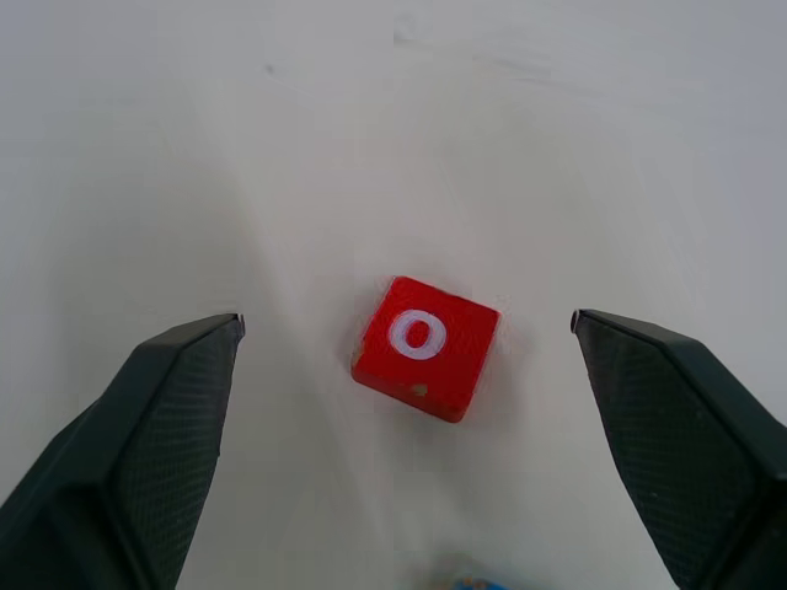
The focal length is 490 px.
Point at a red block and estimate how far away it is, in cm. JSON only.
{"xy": [422, 353], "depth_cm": 11.6}
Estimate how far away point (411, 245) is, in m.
0.14
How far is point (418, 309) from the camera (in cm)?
12.2
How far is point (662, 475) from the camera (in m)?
0.07
